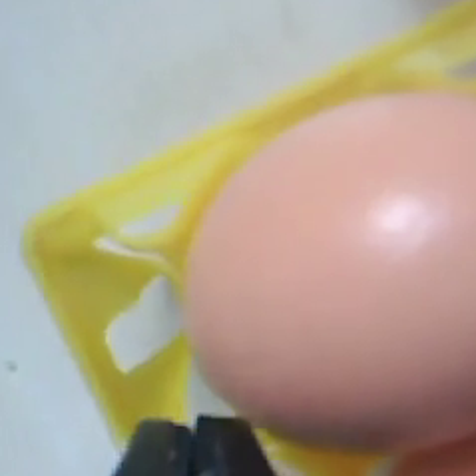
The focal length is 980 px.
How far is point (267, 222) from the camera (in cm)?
11.4
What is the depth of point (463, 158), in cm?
10.8
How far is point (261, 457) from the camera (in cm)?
10.5
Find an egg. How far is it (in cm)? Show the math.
Pixel: (395, 269)
Edge pixels: (397, 96), (397, 447)
Size in the image = 447 - 96 = 351 px
Real size ≈ 4.1 cm
Depth = focal length * real size / size in the image = 980 * 4.1 / 351 = 11.4 cm
